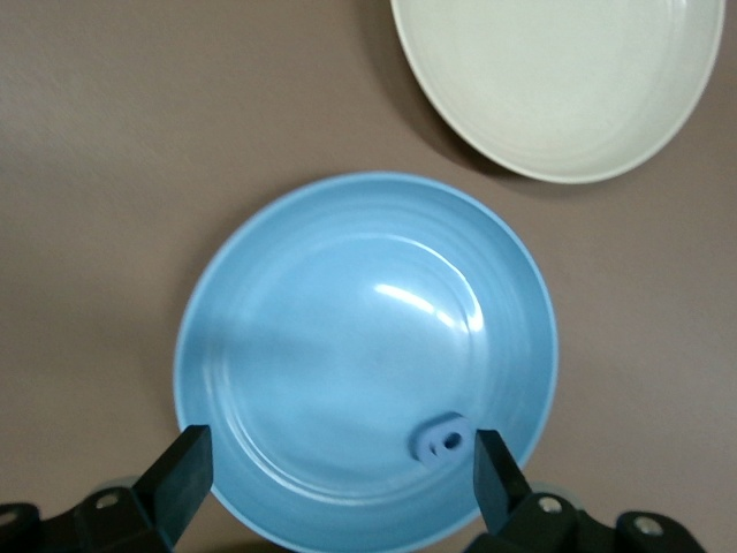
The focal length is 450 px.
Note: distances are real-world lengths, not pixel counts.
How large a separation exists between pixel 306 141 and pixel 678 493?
1.147ft

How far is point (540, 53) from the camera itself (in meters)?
0.253

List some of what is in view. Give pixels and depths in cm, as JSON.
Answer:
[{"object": "blue letter", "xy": [439, 438], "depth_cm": 25.2}, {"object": "blue plate", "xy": [288, 347], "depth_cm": 23.2}]

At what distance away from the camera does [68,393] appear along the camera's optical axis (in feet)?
0.702

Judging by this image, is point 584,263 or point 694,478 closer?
point 584,263

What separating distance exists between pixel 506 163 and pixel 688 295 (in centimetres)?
17.6

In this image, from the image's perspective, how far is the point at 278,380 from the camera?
0.765 feet

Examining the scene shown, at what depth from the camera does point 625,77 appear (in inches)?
10.45

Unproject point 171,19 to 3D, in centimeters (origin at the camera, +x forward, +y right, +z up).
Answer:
(20.9, -9.5, 12.4)

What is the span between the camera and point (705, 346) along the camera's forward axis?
31.0 centimetres

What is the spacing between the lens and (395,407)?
0.251 meters

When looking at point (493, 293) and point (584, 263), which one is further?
point (584, 263)

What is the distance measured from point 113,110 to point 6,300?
0.101m

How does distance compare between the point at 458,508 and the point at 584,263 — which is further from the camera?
the point at 584,263

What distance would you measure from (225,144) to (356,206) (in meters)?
0.072

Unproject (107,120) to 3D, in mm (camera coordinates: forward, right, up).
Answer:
(207, -124, 75)

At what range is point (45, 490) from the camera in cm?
21.6

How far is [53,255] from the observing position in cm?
20.7
